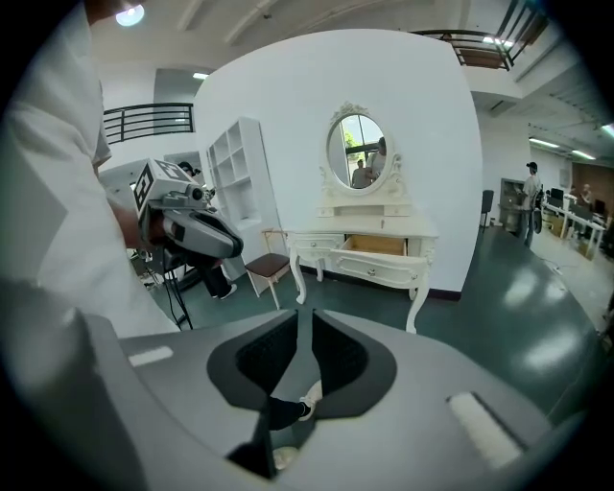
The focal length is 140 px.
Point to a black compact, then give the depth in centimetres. Black compact not found
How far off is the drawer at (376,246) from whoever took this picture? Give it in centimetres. 84 centimetres
